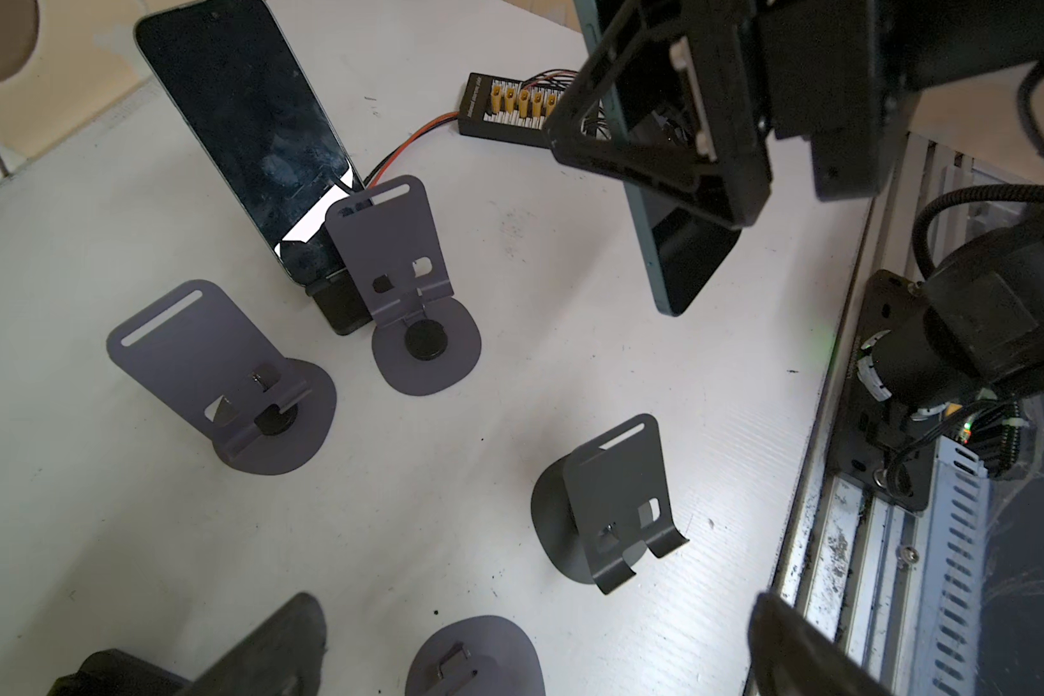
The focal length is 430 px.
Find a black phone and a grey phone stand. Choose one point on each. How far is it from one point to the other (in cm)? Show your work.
Black phone: pixel (214, 46), depth ~ 23.7 cm
Grey phone stand: pixel (256, 400), depth ~ 26.0 cm
Offset in the image plane ~ 18.5 cm
Depth offset = 26.0 - 23.7 = 2.3 cm
Straight-line distance = sqrt(offset in the image plane**2 + depth offset**2) = sqrt(18.5**2 + 2.3**2) = 18.6 cm
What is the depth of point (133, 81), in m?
0.446
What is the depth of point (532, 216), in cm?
39.7
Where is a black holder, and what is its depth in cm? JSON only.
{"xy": [473, 689], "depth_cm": 18.1}
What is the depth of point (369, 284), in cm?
27.3
